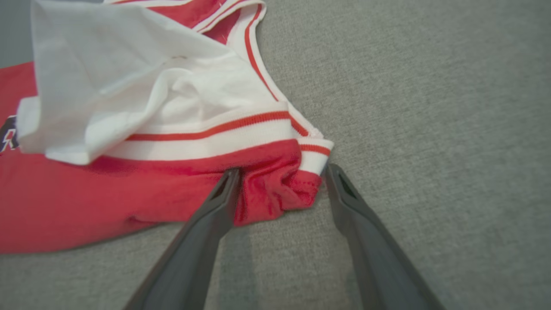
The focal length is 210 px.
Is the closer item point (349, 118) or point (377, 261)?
point (377, 261)

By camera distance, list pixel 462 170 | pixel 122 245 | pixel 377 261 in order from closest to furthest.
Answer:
pixel 377 261 < pixel 462 170 < pixel 122 245

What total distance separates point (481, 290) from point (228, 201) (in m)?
0.094

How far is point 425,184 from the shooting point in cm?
8.5

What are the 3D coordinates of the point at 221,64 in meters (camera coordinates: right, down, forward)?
(-0.028, -0.047, 0.110)

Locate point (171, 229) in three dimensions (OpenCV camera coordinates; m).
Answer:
(-0.051, 0.037, 0.104)

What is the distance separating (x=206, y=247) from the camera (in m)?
0.069

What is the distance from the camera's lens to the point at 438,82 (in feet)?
0.341

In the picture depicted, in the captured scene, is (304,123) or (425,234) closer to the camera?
(425,234)

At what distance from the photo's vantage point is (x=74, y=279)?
4.10 inches

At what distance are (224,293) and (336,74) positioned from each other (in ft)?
0.399

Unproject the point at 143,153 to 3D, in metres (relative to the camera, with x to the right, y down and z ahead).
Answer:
(-0.068, 0.000, 0.108)

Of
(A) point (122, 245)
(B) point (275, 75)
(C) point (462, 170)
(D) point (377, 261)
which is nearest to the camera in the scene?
(D) point (377, 261)

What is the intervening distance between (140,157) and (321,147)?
0.299ft

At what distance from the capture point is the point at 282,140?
0.090 meters

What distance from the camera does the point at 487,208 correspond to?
7.7 centimetres

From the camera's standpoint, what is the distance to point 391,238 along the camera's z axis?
0.067 meters

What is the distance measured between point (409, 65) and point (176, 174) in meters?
0.134

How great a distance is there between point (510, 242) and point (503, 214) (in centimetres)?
1.0

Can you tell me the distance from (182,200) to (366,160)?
8.7cm

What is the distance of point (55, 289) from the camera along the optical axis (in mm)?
105

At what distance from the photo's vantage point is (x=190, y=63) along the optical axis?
0.369ft

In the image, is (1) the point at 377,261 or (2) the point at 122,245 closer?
(1) the point at 377,261
